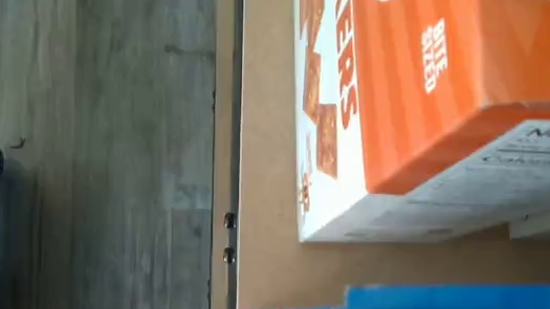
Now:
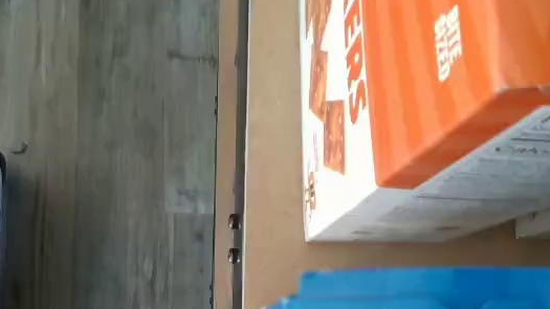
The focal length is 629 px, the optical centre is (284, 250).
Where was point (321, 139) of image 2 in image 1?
[314, 142]
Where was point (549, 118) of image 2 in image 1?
[534, 132]
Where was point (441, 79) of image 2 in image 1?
[428, 90]
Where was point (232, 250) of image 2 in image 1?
[227, 250]
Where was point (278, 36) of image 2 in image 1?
[272, 36]
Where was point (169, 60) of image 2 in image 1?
[166, 54]
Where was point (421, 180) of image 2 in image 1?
[411, 187]
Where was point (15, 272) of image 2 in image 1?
[13, 268]
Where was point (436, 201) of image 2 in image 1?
[427, 206]
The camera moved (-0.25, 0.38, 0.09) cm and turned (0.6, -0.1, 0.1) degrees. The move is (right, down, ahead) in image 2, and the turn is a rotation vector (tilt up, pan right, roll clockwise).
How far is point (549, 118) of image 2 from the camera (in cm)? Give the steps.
Match in image 1: (534, 132)
Lens distortion: small
Corrected for the turn = (534, 132) rotated by (-0.6, 0.1, -0.1) degrees = (535, 138)
Parallax in y = 138 − 118 = 20 px
Pixels from centre = 138 − 250 = -112 px
Depth = (focal length × move down − pixels from centre × move ahead) ÷ parallax = (629 × 0.38 − (-112) × 0.09) ÷ 20 = (239.02 − (-10.08)) ÷ 20 = 249.1 ÷ 20 = 12.5 cm
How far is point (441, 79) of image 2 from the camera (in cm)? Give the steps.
Match in image 1: (428, 90)
Lens distortion: small
Corrected for the turn = (428, 90) rotated by (-0.6, 0.1, -0.1) degrees = (429, 97)
Parallax in y = 97 − 79 = 18 px
Pixels from centre = 97 − 250 = -153 px
Depth = (focal length × move down − pixels from centre × move ahead) ÷ parallax = (629 × 0.38 − (-153) × 0.09) ÷ 18 = (239.02 − (-13.77)) ÷ 18 = 252.79 ÷ 18 = 14.0 cm
